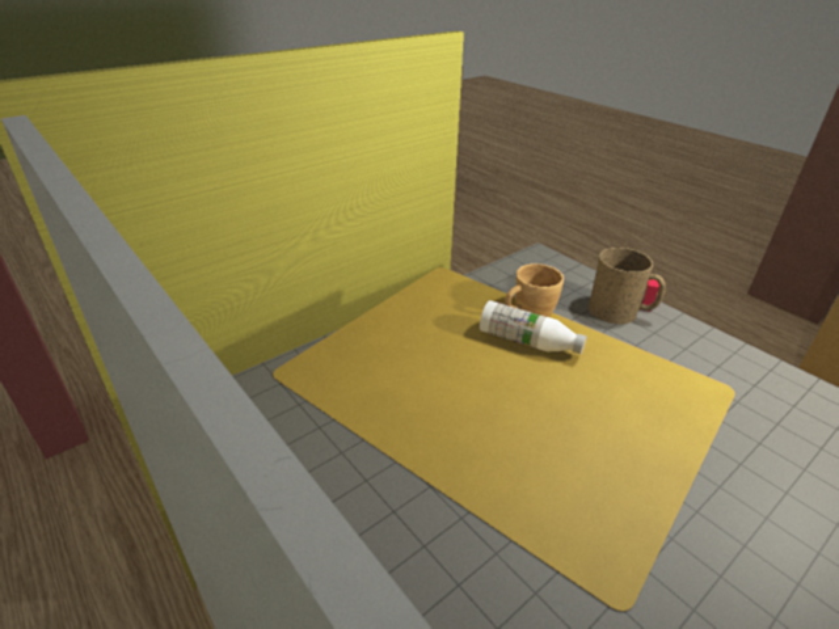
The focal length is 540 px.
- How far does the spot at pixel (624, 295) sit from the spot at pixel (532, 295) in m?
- 0.151 meters
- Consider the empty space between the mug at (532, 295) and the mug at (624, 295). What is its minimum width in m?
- 0.057 meters
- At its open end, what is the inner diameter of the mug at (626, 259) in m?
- 0.082 meters
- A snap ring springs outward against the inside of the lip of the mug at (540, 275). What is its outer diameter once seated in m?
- 0.074 meters
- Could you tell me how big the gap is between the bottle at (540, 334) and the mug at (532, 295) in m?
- 0.011 meters
